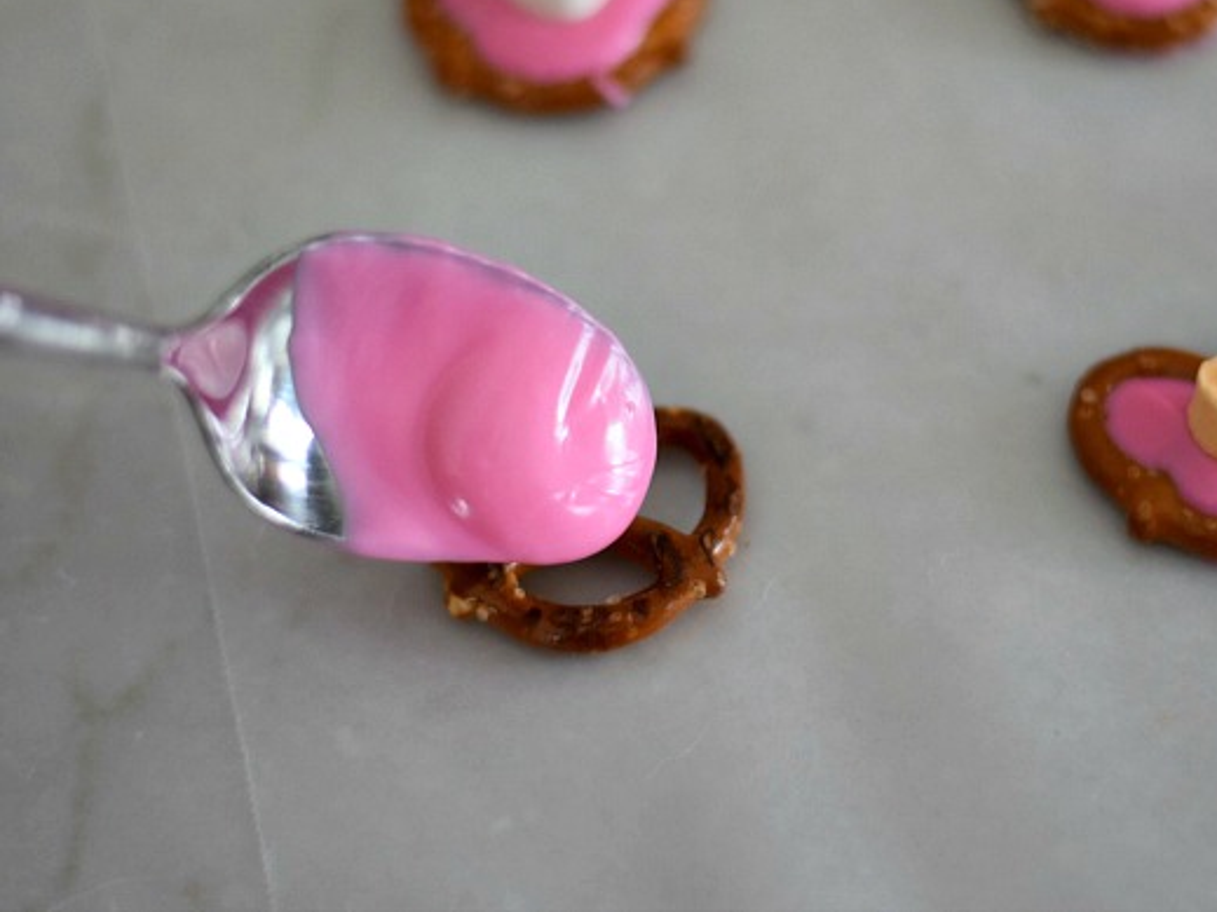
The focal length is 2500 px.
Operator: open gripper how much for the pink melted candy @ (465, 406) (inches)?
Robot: About 1.5 inches.
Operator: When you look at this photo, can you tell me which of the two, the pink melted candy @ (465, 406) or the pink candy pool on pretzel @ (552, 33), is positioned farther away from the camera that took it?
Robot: It's the pink candy pool on pretzel.
